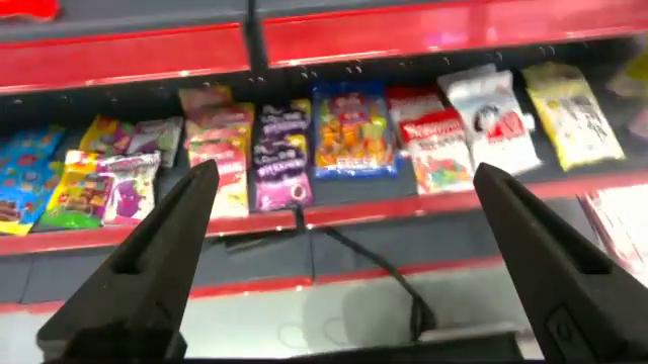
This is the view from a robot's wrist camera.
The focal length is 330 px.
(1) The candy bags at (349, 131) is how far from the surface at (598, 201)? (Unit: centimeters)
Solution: 100.0
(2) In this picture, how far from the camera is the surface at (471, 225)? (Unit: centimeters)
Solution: 100.6
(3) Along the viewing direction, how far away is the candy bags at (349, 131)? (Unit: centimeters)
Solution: 65.2
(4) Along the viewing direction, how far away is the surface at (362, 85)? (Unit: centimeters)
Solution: 70.6
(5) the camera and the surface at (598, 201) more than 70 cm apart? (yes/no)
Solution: Yes
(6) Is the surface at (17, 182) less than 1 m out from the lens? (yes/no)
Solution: Yes
